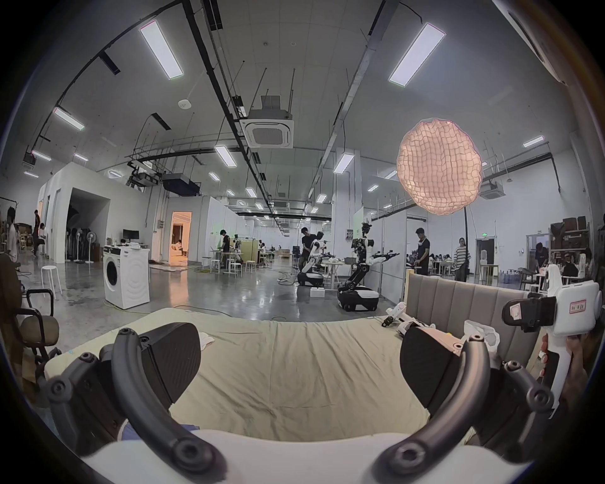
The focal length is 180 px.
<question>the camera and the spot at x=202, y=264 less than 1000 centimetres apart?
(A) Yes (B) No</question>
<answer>A</answer>
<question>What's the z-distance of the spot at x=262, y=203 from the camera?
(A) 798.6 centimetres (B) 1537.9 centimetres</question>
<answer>A</answer>
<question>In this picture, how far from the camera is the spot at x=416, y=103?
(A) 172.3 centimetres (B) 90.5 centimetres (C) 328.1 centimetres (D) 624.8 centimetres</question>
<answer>C</answer>
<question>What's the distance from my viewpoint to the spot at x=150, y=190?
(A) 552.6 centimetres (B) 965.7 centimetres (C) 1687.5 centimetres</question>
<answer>A</answer>
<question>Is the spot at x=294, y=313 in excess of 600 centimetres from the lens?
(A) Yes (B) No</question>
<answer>B</answer>
